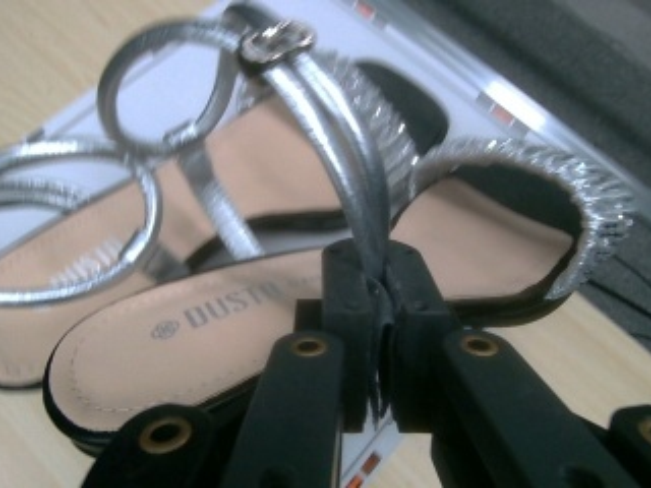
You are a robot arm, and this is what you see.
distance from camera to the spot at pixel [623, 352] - 40.2 cm
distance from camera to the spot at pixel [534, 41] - 129.3 cm
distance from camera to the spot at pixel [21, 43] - 44.5 cm
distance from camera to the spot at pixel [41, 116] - 42.3 cm
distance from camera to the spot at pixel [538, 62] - 127.3 cm
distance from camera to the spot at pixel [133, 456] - 5.2 cm
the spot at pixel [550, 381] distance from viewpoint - 39.1 cm
